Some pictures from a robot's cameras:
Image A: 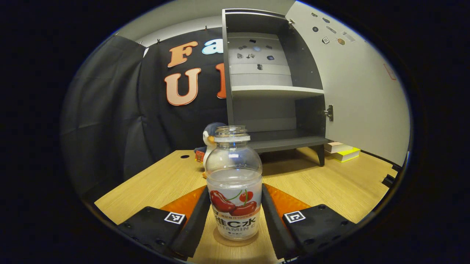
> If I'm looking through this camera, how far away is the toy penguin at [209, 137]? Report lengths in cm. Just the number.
40.4
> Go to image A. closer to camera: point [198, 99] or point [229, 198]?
point [229, 198]
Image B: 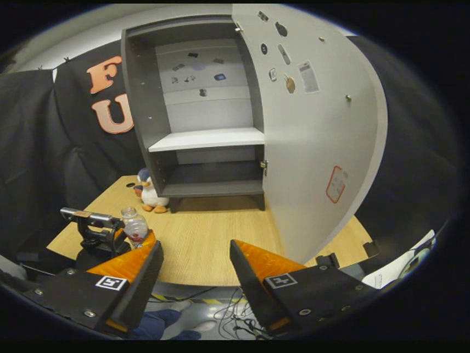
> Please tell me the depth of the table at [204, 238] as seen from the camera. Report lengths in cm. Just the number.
58.3
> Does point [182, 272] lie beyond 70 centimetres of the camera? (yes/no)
no
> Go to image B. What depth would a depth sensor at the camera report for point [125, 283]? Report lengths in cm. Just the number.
6.3
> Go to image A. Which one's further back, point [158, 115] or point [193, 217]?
point [158, 115]
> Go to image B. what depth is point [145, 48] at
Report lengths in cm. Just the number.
45.7
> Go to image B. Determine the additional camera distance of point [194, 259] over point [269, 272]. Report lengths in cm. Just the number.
39.5
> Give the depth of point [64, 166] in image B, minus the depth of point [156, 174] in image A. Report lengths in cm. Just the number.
35.7
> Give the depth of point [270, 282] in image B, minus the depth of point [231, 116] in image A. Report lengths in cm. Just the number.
-28.0
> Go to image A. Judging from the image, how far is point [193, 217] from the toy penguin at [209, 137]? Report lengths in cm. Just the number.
34.1
